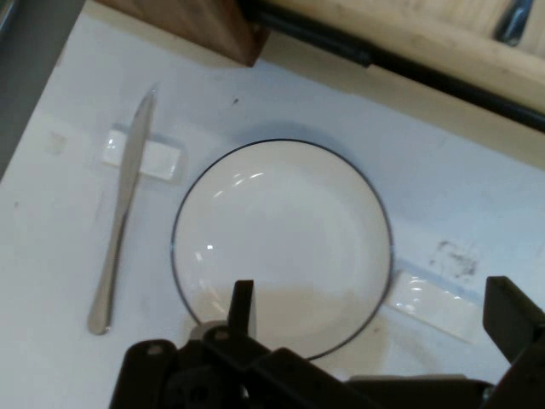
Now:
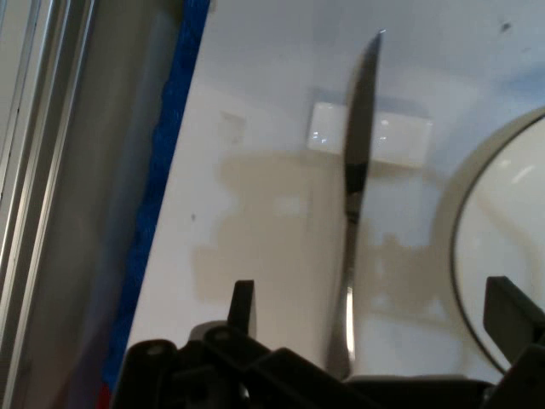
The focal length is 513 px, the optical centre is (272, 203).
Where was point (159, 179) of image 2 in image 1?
hidden
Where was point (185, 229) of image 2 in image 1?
[8, 212]
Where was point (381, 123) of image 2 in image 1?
[150, 148]
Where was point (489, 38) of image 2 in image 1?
[225, 107]
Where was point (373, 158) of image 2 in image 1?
[141, 171]
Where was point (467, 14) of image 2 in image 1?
[214, 90]
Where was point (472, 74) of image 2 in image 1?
[213, 127]
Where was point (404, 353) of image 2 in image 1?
[146, 314]
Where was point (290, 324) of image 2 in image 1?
[70, 289]
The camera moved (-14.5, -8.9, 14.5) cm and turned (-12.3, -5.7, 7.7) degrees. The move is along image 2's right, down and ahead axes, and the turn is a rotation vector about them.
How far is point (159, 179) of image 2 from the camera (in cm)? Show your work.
Match in image 1: hidden, so can't triangulate
Estimated depth ≈ 62.3 cm
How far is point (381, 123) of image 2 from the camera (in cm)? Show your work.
Match in image 1: (150, 148)
Lens distortion: small
Corrected for the turn = (150, 148) rotated by (12.3, 5.7, -7.7) degrees = (185, 49)
Disparity in x = 185 − 381 = -196 px
Pixels from centre = 185 − 272 = -87 px
Depth = (focal length × move right − pixels from centre × move ahead) / disparity = (513 × (-14.5) − (-87) × 14.5) / (-196) = (-7438.5 − (-1261.5)) / (-196) = -6177 / (-196) = 31.5 cm
